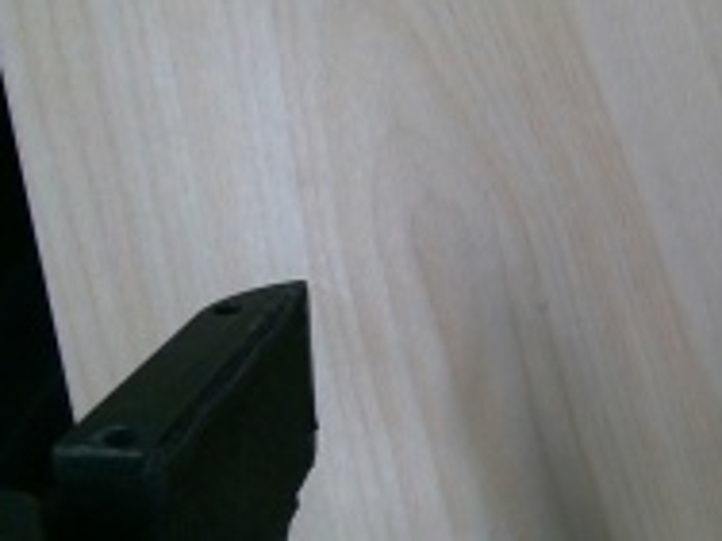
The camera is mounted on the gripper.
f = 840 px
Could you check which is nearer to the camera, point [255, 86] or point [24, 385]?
point [255, 86]
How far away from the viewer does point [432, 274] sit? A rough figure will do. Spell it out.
fourteen centimetres
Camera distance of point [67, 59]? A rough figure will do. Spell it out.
seventeen centimetres
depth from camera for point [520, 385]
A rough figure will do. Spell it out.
fourteen centimetres
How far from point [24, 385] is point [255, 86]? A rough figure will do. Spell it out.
fifteen centimetres
